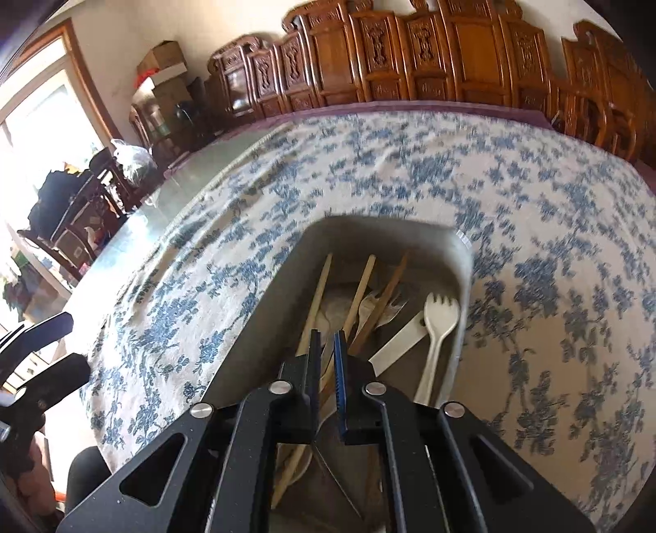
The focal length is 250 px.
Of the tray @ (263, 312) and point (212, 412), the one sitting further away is the tray @ (263, 312).
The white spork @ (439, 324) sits 15.0 centimeters from the camera.
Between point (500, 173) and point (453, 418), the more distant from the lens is point (500, 173).
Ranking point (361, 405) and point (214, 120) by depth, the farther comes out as point (214, 120).
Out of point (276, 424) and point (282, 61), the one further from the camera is point (282, 61).
